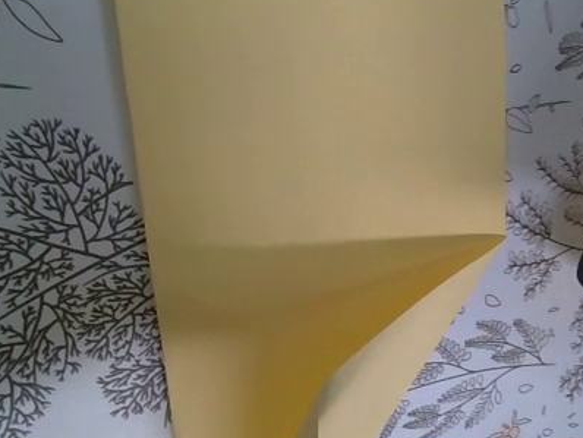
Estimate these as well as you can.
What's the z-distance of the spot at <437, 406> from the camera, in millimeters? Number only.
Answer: 160
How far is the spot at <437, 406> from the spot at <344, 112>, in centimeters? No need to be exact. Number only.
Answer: 9
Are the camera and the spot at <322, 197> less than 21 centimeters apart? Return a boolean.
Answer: True
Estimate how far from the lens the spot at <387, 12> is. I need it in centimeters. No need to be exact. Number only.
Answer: 14
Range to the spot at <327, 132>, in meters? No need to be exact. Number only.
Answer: 0.13
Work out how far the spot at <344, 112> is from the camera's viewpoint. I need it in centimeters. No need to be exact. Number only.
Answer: 13
